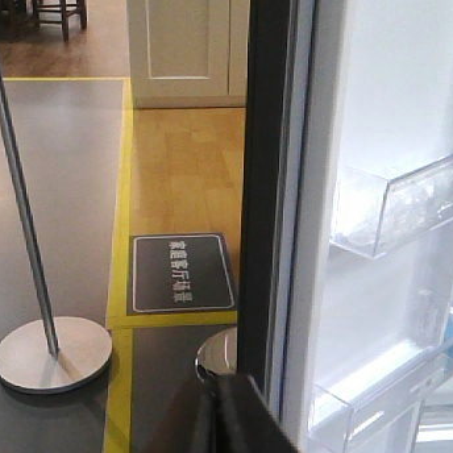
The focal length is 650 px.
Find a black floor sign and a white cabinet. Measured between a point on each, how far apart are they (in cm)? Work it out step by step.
Black floor sign: pixel (182, 274), depth: about 195.6 cm
White cabinet: pixel (187, 34), depth: about 324.8 cm
Difference across the image: about 115.5 cm
Depth difference = 324.8 - 195.6 = 129.2 cm
Distance = sqrt(difference across the image^2 + depth difference^2) = sqrt(115.5^2 + 129.2^2) = 173.3 cm
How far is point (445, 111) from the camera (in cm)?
77.8
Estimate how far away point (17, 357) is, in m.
1.566
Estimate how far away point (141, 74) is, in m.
3.313
